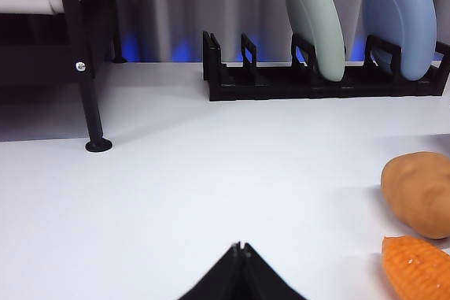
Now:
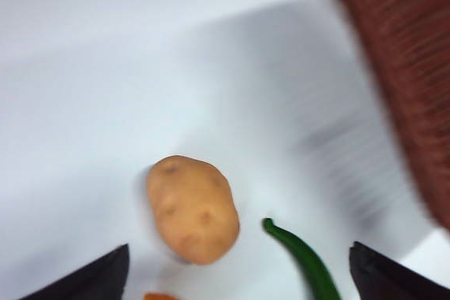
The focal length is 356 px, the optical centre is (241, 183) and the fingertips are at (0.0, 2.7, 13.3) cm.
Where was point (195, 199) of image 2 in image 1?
[436, 164]
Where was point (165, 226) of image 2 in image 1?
[406, 185]
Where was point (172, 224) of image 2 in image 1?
[413, 182]
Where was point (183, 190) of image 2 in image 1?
[422, 159]
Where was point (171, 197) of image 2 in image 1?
[411, 165]
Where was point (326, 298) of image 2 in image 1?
out of view
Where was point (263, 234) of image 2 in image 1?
out of view
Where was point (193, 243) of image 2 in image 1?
[437, 194]
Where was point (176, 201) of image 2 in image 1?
[416, 166]
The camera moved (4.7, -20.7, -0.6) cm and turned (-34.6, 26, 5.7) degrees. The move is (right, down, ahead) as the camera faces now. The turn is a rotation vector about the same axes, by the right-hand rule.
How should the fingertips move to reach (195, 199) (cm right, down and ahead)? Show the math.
In image 1: (436, 164)
Lens distortion: small
With the camera's turn undone = (436, 164) rotated by (34.6, -26, -5.7) degrees = (262, -88)
Parallax in y = -88 - 199 = -287 px
Pixels from centre = -88 - 183 = -271 px
Depth = (focal length * move down - pixels from centre * move ahead) / parallax = (356 * (-20.7) - (-271) * (-0.6)) / (-287) = (-7369.2 - 162.6) / (-287) = -7531.8 / (-287) = 26.2 cm
Right of the camera = (x - centre x) * depth / focal length = (195 - 241) * 26.2 / 356 = -3.4 cm
Down from the camera = (y - centre y) * depth / focal length = (199 - 183) * 26.2 / 356 = 1.2 cm
Offset = (right, down, depth) - fingertips = (-3.4, 1.2, 26.2) - (0.0, 2.7, 13.3) = (-3.4, -1.5, 12.9) cm
Between the fingers? no
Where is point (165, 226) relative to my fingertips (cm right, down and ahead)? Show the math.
In image 1: (406, 185)
Lens distortion: small
With the camera's turn undone = (406, 185) rotated by (34.6, -26, -5.7) degrees = (232, -61)
Parallax in y = -61 - 226 = -287 px
Pixels from centre = -61 - 183 = -244 px
Depth = (focal length * move down - pixels from centre * move ahead) / parallax = (356 * (-20.7) - (-244) * (-0.6)) / (-287) = (-7369.2 - 146.4) / (-287) = -7515.6 / (-287) = 26.2 cm
Right of the camera = (x - centre x) * depth / focal length = (165 - 241) * 26.2 / 356 = -5.6 cm
Down from the camera = (y - centre y) * depth / focal length = (226 - 183) * 26.2 / 356 = 3.2 cm
Offset = (right, down, depth) - fingertips = (-5.6, 3.2, 26.2) - (0.0, 2.7, 13.3) = (-5.6, 0.5, 12.9) cm
Between the fingers? no
